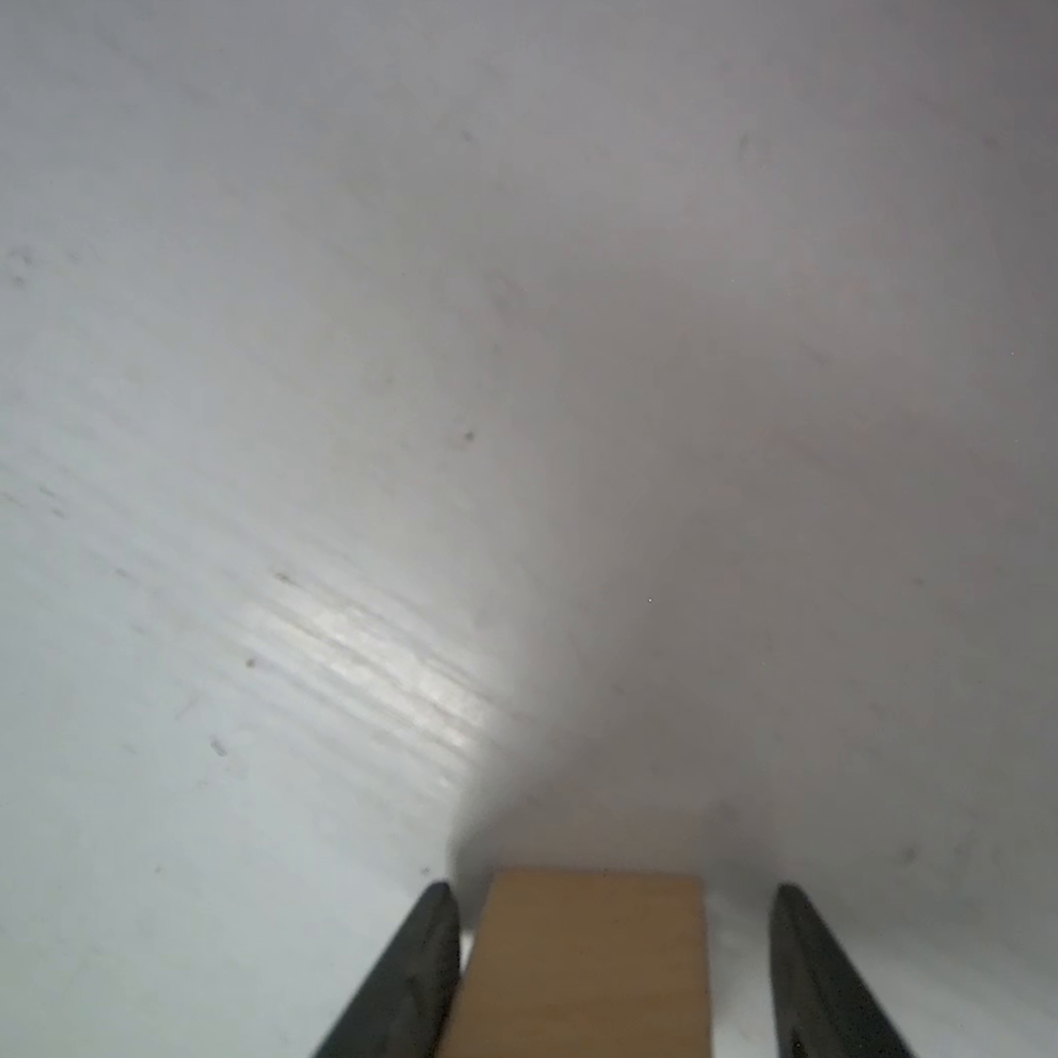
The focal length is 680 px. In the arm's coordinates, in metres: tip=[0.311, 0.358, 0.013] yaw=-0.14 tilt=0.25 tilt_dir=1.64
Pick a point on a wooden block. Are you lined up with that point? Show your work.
Wooden block: pixel (586, 1008)
Spot straight below the gripper: (620, 926)
Gap right in the picture: about -0.003 m
Gap up in the picture: about 0.006 m, after correcting for the viewing angle (in raw pixels, the point is below the landing spot)
Picture right, in the arm's axes = (cos(yaw), sin(yaw)) = (cos(-0.14), sin(-0.14)) = (0.990, -0.140)
Picture up, in the arm's axes = (-sin(yaw), cos(yaw)) = (0.140, 0.990)
Move = gap right * picture right + gap up * picture up = -0.003 * (0.990, -0.140) + 0.006 * (0.140, 0.990) = (-0.002, 0.006) m
Goal = tip + move = (0.311, 0.358) + (-0.002, 0.006) = (0.309, 0.364) m
Distance to move = sqrt((-0.002)^2 + 0.006^2) = 0.006 m
Lined up (within 0.02 m)? 0.006 < 0.02, so yes
